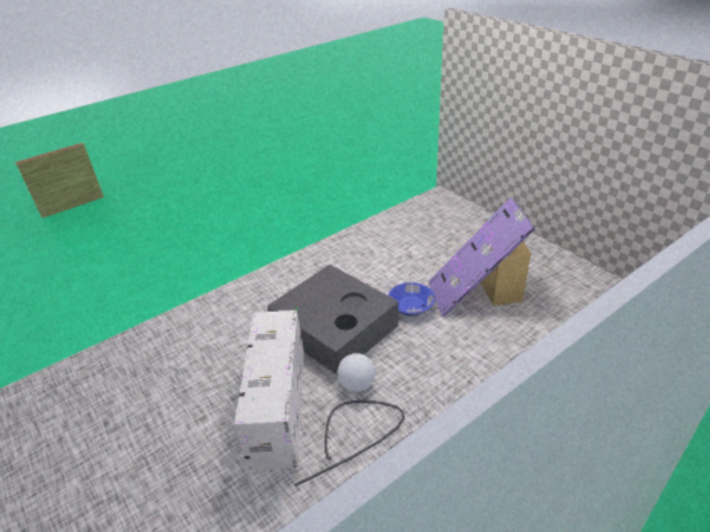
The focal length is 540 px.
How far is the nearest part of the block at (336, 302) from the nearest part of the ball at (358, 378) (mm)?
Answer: 8 mm.
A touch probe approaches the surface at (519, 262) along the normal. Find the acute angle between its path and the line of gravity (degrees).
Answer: 89 degrees.
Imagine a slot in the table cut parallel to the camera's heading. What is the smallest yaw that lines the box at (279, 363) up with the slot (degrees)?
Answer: 0 degrees.
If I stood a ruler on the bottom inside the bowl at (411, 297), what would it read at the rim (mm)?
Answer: 23 mm.
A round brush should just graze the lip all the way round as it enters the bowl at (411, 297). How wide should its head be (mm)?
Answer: 91 mm.
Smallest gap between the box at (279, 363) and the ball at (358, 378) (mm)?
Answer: 67 mm.
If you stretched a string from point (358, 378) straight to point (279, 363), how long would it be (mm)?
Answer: 145 mm.
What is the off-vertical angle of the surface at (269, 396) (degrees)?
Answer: 90 degrees.
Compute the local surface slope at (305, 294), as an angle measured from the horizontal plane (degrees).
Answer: 0 degrees.
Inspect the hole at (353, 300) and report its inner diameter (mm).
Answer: 52 mm.
